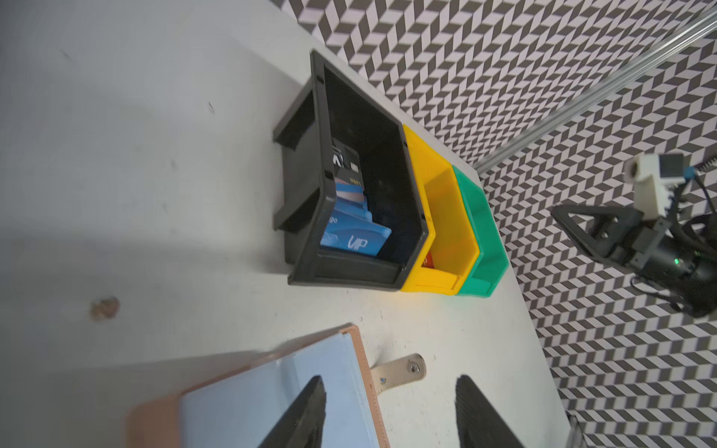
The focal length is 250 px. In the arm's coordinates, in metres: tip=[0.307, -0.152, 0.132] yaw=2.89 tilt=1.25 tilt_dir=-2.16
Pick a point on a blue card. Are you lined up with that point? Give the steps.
Blue card: at (354, 242)
Where the gripper would land if it went straight down: (254, 405)
Gap right in the image ~ 0.044 m
Gap up in the image ~ 0.122 m
Image right, in the arm's axes = (cos(yaw), sin(yaw)) = (cos(2.89), sin(2.89)) = (-0.969, 0.249)
Image up, in the arm's axes = (-sin(yaw), cos(yaw)) = (-0.249, -0.969)
Move = gap right * image right + gap up * image up = 0.044 * (-0.969, 0.249) + 0.122 * (-0.249, -0.969) = (-0.073, -0.107) m
Target = tip + move = (0.307, -0.152) + (-0.073, -0.107) = (0.234, -0.259) m
Distance to move = sqrt((-0.073)**2 + (-0.107)**2) = 0.130 m
Lined up (within 0.02 m)? 0.130 >= 0.02, so no
